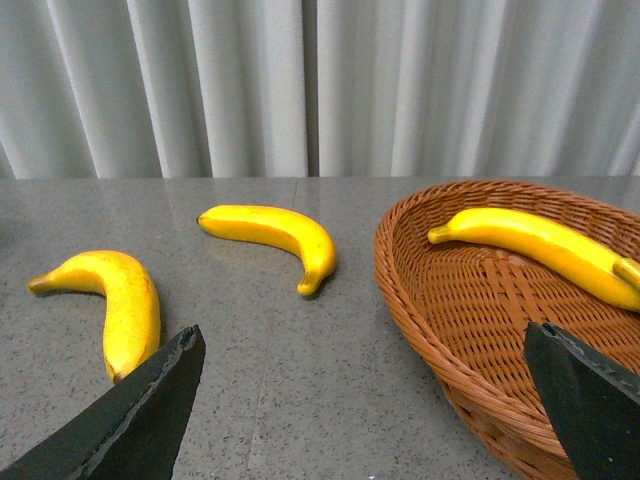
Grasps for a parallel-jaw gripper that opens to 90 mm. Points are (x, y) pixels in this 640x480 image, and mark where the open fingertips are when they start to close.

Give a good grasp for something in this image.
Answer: [[96, 318], [164, 285]]

